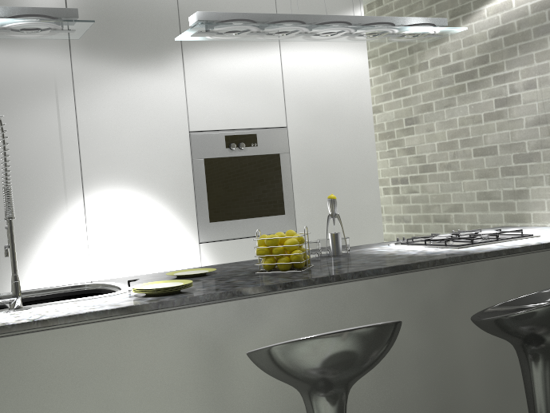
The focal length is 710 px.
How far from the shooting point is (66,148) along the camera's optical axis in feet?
13.2

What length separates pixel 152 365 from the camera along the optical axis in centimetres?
228

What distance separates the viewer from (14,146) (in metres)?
3.89

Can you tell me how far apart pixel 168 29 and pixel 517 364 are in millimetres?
2750

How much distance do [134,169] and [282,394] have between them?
2115 mm

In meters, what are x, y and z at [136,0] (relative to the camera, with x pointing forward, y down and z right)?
(4.25, -1.25, -0.84)

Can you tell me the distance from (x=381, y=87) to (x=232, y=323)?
4698 millimetres

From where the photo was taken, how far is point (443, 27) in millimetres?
3608

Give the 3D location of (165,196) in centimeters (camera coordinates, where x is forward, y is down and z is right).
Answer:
(431, -6, -67)

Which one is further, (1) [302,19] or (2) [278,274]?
(1) [302,19]

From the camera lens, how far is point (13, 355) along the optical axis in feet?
6.81

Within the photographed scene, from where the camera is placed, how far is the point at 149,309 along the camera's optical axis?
7.49 feet

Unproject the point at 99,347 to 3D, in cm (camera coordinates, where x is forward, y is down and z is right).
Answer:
(220, 44, -55)

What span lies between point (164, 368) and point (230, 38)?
1677 millimetres

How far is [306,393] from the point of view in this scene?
2.04m

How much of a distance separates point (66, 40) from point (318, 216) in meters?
1.99

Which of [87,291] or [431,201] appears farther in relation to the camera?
[431,201]

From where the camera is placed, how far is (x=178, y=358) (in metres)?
2.33

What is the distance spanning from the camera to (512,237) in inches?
132

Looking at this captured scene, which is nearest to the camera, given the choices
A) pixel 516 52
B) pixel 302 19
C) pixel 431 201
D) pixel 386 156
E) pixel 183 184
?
pixel 302 19

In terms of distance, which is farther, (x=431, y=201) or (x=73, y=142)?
(x=431, y=201)

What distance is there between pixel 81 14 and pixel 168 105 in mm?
736

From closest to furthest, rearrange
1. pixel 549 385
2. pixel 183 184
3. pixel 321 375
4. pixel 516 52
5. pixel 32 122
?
pixel 321 375 < pixel 549 385 < pixel 32 122 < pixel 183 184 < pixel 516 52
